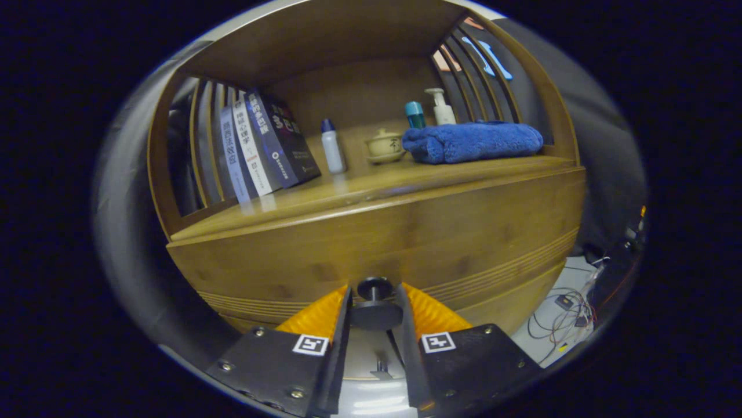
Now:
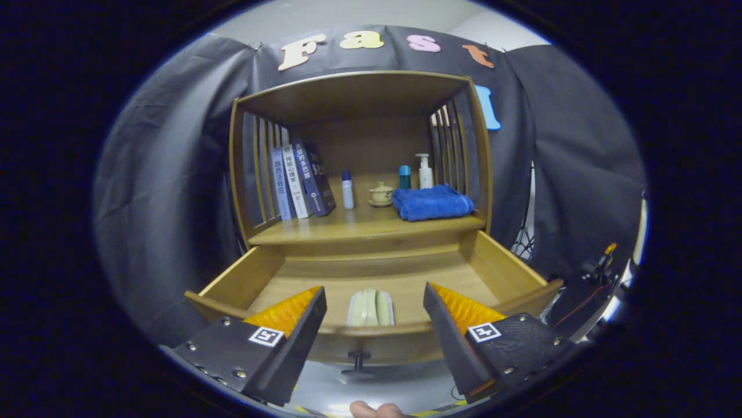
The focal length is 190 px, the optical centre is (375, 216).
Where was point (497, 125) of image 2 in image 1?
[508, 74]
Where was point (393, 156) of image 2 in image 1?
[392, 104]
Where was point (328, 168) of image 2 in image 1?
[305, 126]
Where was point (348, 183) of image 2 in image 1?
[330, 135]
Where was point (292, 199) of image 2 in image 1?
[247, 168]
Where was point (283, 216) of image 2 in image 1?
[240, 197]
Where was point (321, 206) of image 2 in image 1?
[289, 172]
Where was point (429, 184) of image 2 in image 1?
[453, 128]
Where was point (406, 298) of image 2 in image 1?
hidden
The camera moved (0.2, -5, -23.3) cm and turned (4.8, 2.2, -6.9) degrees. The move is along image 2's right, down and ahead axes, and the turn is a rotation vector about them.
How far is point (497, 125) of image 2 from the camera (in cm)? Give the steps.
In image 1: (508, 74)
Lens distortion: too large to triangulate
Depth ≈ 68.5 cm
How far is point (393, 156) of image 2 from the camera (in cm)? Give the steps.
In image 1: (392, 104)
Lens distortion: too large to triangulate
Depth ≈ 66.8 cm
